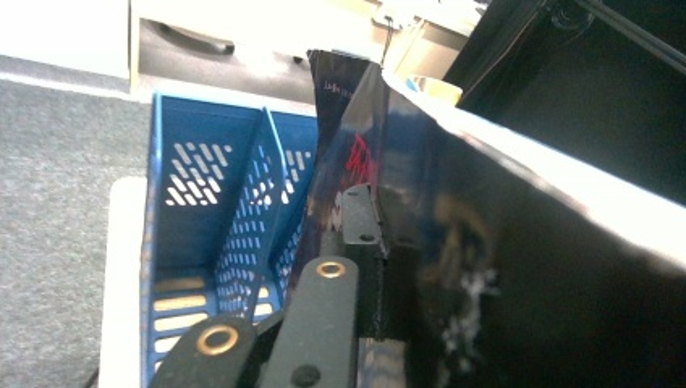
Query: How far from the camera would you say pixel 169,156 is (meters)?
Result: Around 0.306 m
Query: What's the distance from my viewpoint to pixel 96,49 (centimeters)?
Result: Around 127.6 cm
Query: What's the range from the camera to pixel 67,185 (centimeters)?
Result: Around 106.3 cm
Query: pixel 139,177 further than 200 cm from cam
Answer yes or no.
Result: No
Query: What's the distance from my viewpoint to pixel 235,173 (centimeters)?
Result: Around 34.8 cm
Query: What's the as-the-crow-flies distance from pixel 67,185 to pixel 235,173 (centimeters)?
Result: Around 102.6 cm
